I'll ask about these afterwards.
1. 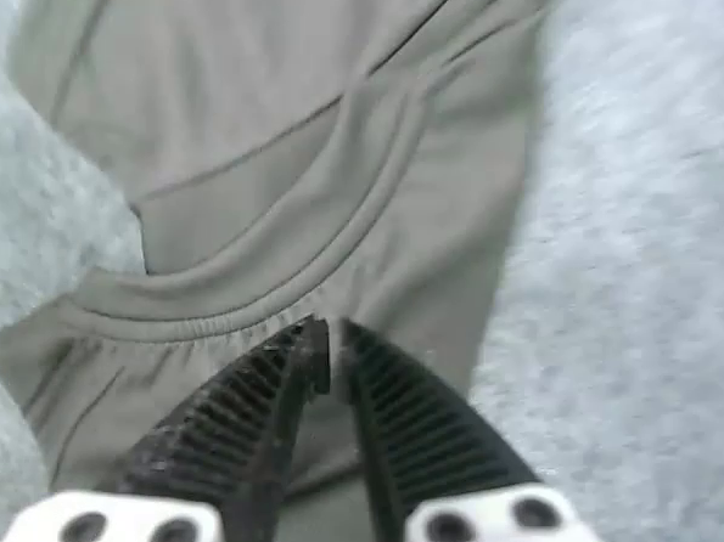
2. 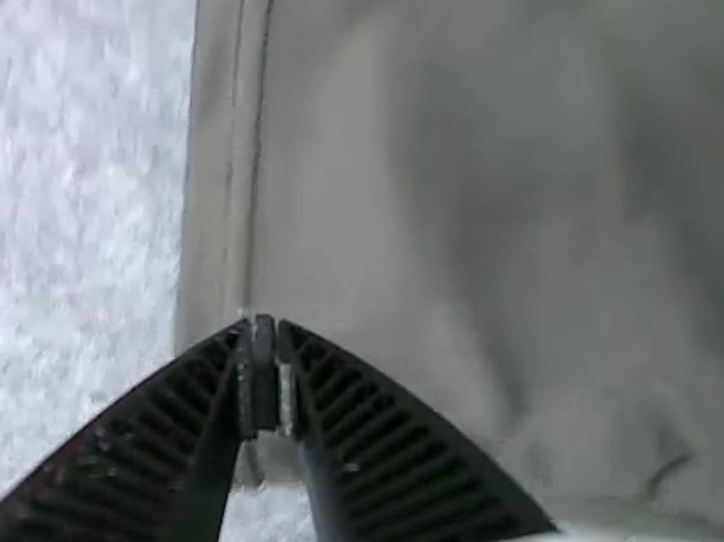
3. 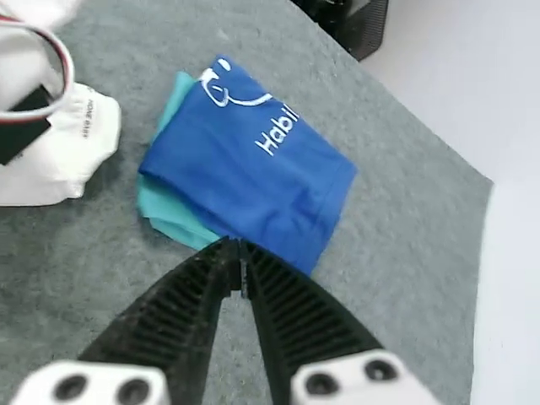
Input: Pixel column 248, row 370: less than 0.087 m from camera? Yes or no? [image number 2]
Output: No
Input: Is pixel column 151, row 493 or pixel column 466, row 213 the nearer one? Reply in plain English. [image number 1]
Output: It's pixel column 151, row 493.
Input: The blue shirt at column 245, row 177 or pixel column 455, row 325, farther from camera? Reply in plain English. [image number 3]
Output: Pixel column 455, row 325 is further away.
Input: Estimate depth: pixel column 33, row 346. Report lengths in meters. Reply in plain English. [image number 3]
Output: Roughly 0.252 m from the viewpoint.
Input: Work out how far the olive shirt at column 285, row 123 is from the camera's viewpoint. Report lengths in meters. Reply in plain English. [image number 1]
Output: The olive shirt at column 285, row 123 sits about 0.170 m away.
